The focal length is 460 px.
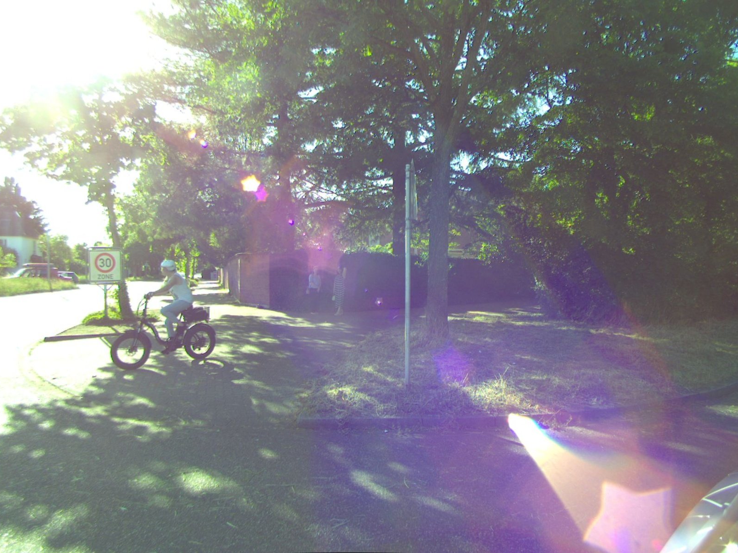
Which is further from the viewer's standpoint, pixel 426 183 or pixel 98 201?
pixel 426 183

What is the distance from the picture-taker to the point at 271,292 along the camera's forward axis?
16.2 meters

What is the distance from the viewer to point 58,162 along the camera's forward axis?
455 inches

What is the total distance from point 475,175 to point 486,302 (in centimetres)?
671

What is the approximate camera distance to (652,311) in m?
12.0

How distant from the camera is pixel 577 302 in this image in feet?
42.0

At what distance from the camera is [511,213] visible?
2335 centimetres

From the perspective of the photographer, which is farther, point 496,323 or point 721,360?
point 496,323

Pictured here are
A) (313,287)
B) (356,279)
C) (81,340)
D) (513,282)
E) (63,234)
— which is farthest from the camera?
(63,234)

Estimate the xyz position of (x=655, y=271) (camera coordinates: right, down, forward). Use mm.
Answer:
(7046, -128, 11608)

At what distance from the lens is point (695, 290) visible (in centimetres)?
1186

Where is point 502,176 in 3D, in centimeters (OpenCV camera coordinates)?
(352, -253, 1219)

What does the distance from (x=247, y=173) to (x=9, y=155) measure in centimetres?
641

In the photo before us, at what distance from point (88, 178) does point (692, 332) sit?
1550 centimetres

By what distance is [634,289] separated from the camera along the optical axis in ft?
38.2

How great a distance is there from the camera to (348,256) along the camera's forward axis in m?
18.2

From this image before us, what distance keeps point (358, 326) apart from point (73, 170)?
8.94m

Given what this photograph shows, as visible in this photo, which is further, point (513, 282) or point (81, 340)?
point (513, 282)

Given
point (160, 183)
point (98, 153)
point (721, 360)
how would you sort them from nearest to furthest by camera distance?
point (721, 360) < point (98, 153) < point (160, 183)

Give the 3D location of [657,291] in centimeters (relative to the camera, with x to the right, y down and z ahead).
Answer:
(715, 37, 1172)

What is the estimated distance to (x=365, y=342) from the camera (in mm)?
8949

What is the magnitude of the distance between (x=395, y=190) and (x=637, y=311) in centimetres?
1197

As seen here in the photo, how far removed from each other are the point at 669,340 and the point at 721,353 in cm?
112
